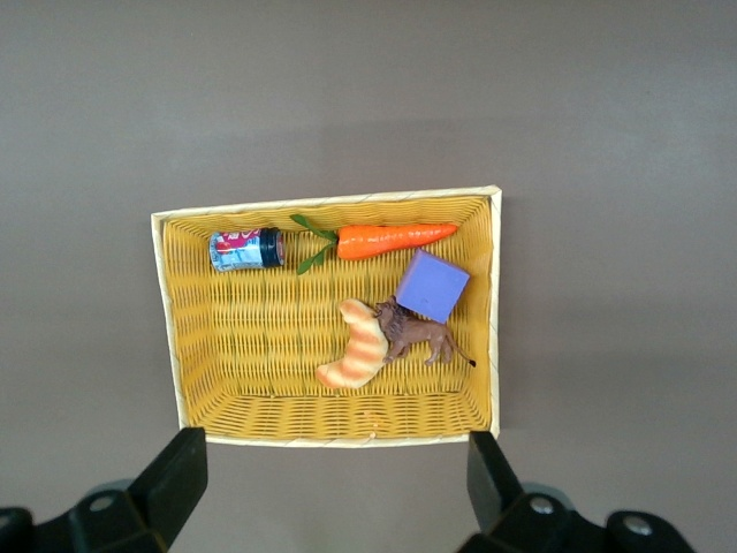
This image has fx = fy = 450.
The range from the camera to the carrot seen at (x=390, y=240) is 21 in.
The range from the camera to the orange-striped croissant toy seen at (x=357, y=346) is 21 in.
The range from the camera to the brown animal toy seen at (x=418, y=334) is 21 in.
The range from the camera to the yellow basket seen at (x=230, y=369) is 23 in.
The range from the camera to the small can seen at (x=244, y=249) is 20 in.
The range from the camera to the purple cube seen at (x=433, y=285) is 19 in.
